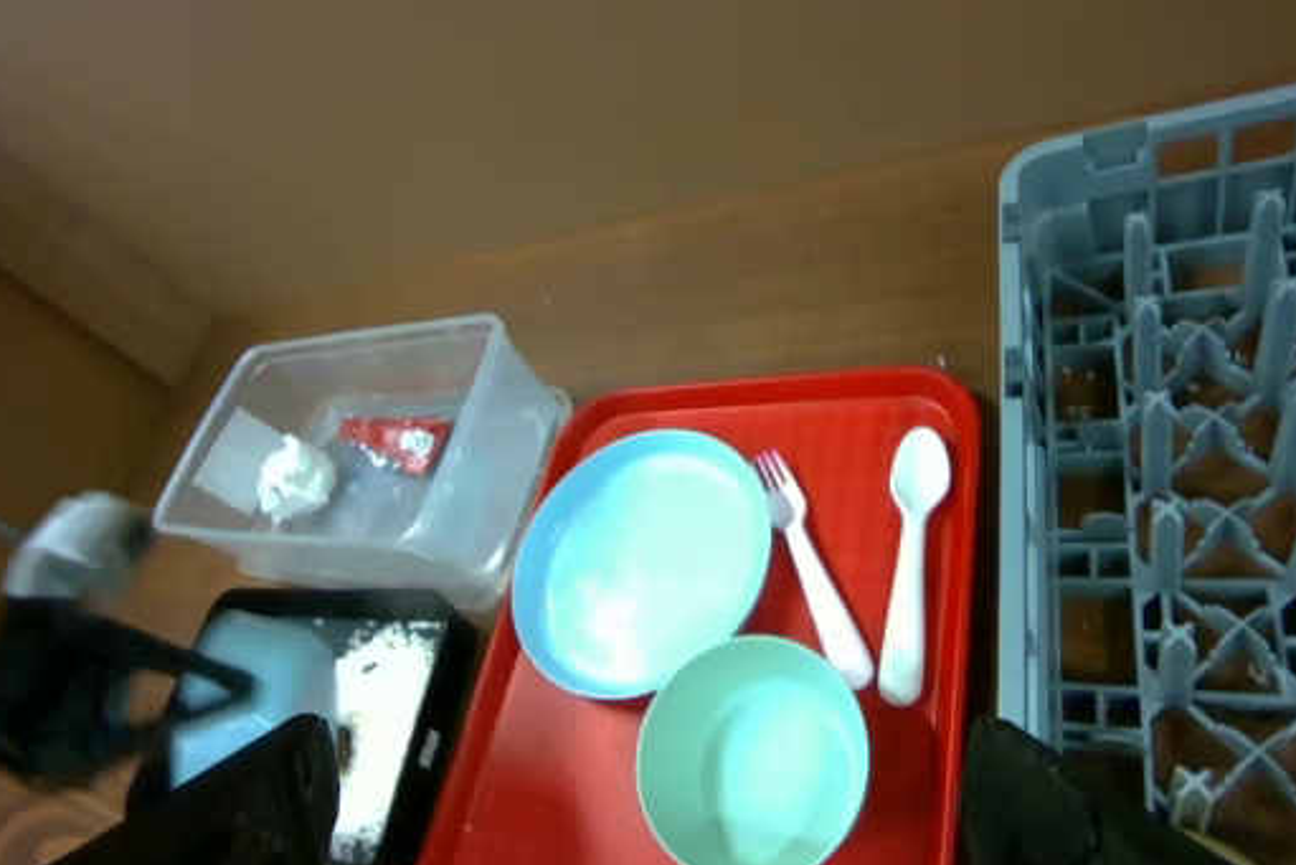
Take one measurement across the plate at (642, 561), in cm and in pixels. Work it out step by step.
Physical size ≈ 18.5 cm
Opposite edges: (524, 642), (758, 477)
Size in the image = √((758 − 524)² + (642 − 477)²) = 286 px
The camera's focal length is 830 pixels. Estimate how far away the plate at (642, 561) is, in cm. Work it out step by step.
Distance from the camera = focal length × physical size ÷ size in the image = 830 × 18.5 ÷ 286 = 53.7 cm
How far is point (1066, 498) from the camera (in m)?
0.429
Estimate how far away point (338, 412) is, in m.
0.771
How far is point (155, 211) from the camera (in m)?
0.878
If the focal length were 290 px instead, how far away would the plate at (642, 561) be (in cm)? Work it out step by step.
Distance from the camera = focal length × physical size ÷ size in the image = 290 × 18.5 ÷ 286 = 18.8 cm
